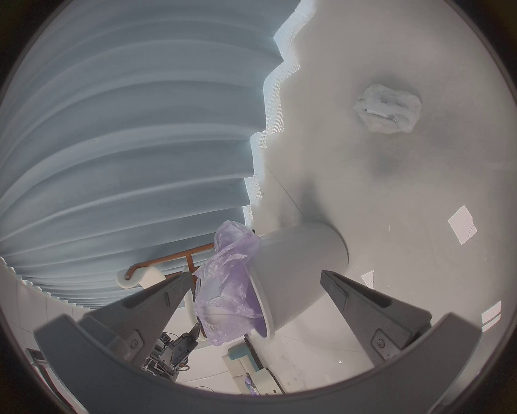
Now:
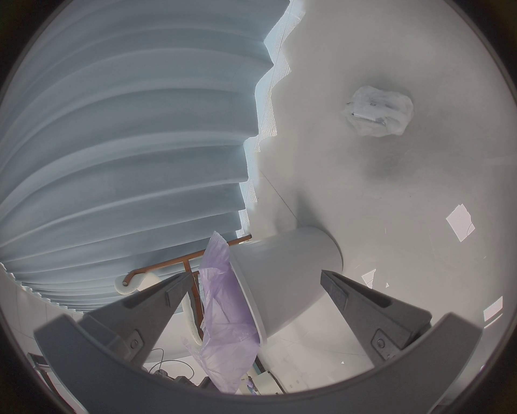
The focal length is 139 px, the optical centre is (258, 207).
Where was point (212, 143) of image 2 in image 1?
[219, 137]
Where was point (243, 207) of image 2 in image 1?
[247, 202]
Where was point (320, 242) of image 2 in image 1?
[327, 237]
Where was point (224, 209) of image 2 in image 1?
[229, 204]
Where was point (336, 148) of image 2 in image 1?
[344, 144]
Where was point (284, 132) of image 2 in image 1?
[291, 128]
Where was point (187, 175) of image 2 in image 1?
[192, 168]
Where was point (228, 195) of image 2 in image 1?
[233, 190]
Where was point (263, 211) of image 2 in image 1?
[268, 207]
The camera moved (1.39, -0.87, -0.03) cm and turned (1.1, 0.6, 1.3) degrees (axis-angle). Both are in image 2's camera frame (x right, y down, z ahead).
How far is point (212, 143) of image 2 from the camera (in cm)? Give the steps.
In image 1: (219, 137)
Lens distortion: too large to triangulate
Depth ≈ 48.3 cm
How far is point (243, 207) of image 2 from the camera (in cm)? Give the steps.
In image 1: (247, 202)
Lens distortion: small
With the camera's turn undone = (247, 202) rotated by (-1.1, -0.6, -1.3) degrees = (245, 205)
Shift in x = 245 - 243 = 2 px, too small to triangulate
Depth ≈ 68.5 cm
